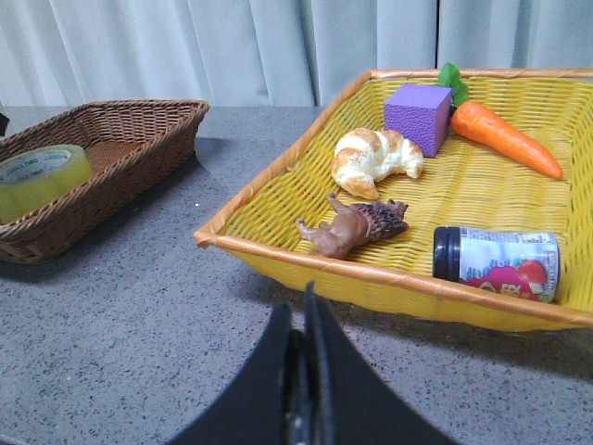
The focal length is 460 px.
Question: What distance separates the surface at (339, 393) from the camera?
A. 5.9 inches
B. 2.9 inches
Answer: B

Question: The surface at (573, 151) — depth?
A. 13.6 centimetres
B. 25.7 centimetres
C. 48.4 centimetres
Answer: C

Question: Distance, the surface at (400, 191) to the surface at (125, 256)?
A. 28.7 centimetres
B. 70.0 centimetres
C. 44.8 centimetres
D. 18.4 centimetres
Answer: A

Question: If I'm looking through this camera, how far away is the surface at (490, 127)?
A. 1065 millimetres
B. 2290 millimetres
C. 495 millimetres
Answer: C

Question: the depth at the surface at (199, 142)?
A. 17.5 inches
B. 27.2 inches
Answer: B

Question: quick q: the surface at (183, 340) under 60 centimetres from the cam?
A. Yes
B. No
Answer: A

